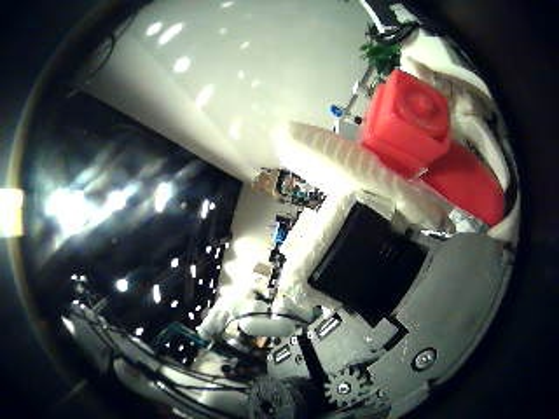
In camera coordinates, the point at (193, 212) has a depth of 155.6 in.
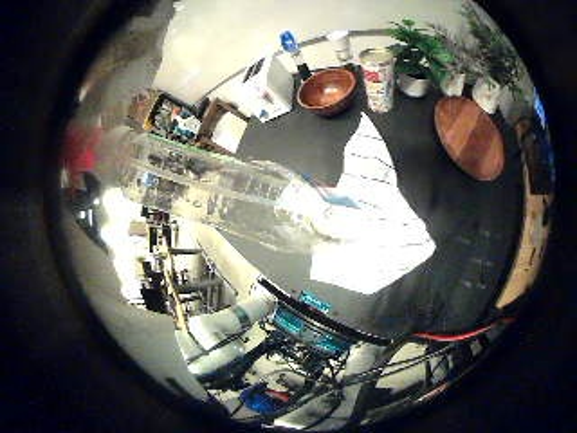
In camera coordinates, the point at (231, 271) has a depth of 60.0 in.
